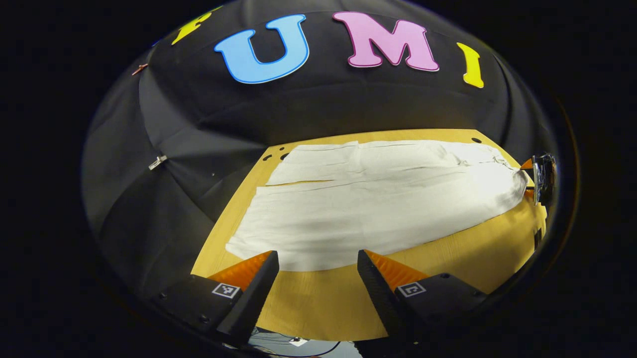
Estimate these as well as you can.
the point at [428, 89] z-depth (mm): 350
farther of the point at [217, 254] and the point at [212, 97]: point at [212, 97]
direct distance the point at [307, 158]–the point at [212, 97] (mm): 462
